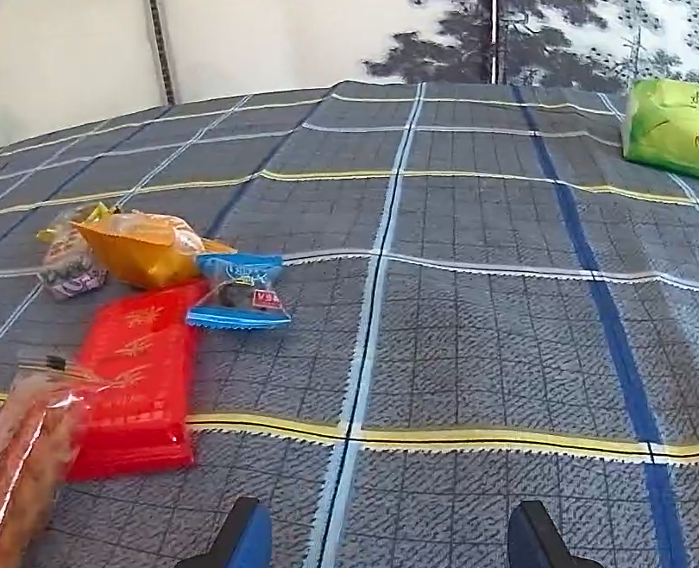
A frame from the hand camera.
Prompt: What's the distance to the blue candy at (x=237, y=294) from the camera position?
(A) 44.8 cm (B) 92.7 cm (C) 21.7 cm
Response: C

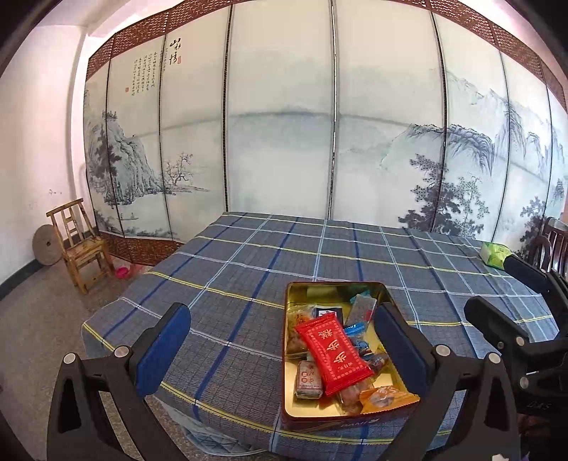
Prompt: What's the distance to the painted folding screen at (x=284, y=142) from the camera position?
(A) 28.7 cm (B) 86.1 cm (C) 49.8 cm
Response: B

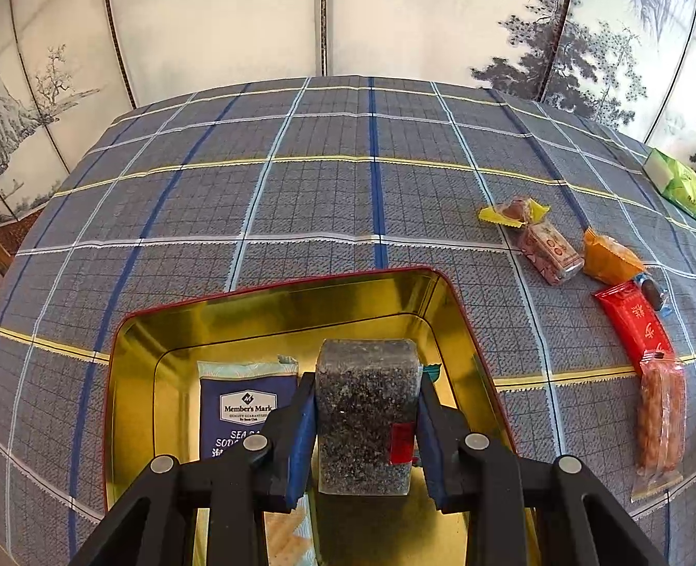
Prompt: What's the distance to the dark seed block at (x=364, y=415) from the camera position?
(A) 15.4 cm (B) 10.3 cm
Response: B

